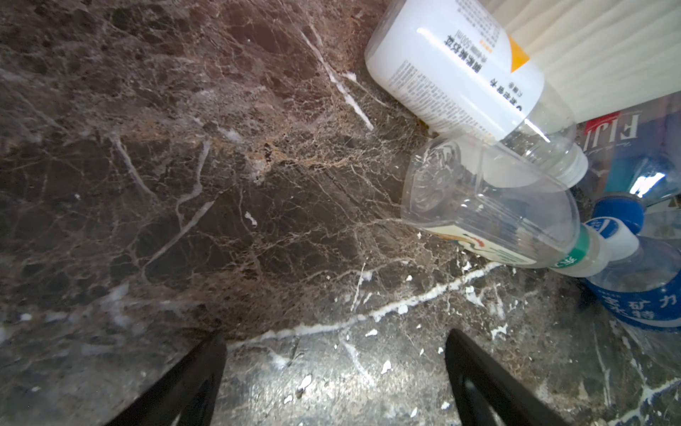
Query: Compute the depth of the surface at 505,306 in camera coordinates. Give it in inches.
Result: About 7.9 inches from the camera.
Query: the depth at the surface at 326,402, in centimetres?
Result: About 14.4 centimetres from the camera.
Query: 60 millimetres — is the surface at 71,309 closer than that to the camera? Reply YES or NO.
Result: NO.
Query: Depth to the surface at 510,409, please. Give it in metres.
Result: The depth is 0.063 metres.
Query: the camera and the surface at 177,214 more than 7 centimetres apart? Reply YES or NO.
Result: YES.
